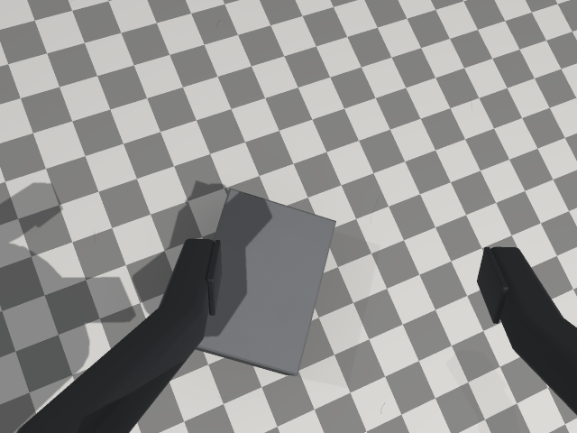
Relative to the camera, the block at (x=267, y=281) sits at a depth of 264 mm.
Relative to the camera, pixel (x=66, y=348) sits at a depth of 271 mm.
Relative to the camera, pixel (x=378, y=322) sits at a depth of 300 mm.
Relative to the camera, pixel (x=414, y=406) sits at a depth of 294 mm.
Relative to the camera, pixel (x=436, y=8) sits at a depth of 349 mm.
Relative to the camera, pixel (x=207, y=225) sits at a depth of 296 mm.
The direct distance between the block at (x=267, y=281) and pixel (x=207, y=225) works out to 50 mm.
